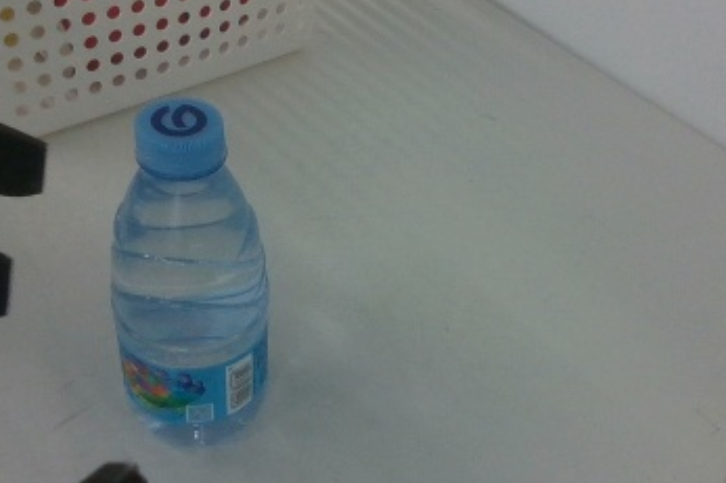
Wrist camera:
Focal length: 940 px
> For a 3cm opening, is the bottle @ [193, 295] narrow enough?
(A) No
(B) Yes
A
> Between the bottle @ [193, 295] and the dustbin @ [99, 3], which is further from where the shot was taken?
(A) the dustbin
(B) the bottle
A
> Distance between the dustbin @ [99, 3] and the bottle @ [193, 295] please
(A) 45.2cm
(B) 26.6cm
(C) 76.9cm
B
